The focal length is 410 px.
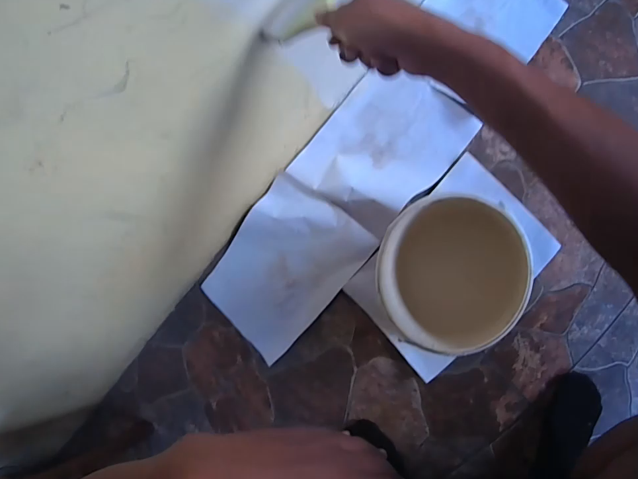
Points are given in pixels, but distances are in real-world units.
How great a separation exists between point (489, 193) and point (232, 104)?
15.60 inches

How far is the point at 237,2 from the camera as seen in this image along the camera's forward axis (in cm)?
36.9

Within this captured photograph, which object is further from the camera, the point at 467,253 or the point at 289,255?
the point at 289,255

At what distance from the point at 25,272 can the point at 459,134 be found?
66.8 centimetres

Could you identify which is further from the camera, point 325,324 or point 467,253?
point 325,324

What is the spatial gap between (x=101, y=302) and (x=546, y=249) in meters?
0.724

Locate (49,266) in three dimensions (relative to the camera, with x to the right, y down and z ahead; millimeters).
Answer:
(-356, 41, 455)

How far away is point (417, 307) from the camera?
0.568 m

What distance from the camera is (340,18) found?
305mm

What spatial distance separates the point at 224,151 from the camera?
541 millimetres

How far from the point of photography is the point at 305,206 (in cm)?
67.3

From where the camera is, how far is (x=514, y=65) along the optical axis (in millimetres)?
237

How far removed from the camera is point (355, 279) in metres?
0.662

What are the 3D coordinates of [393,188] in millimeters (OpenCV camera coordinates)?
(117, -79, 627)

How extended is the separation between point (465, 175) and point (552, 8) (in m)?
0.358

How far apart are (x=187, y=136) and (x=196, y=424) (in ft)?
2.061

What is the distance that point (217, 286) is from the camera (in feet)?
2.484

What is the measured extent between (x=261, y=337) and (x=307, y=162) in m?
0.320

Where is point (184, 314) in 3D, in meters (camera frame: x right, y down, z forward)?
(-0.275, 0.159, 0.804)

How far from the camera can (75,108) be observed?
0.325m
